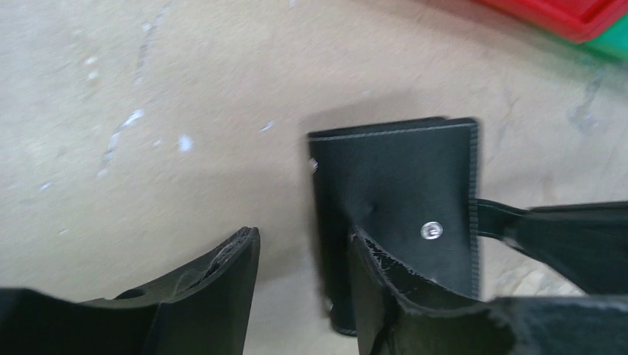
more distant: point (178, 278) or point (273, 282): point (273, 282)
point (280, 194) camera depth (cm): 16
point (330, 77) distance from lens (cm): 16
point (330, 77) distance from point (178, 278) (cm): 11
